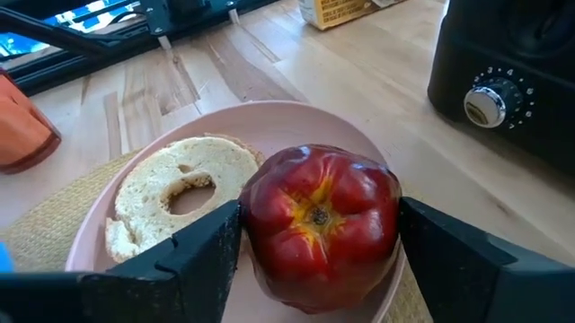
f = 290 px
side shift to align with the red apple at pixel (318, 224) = 2 mm left.
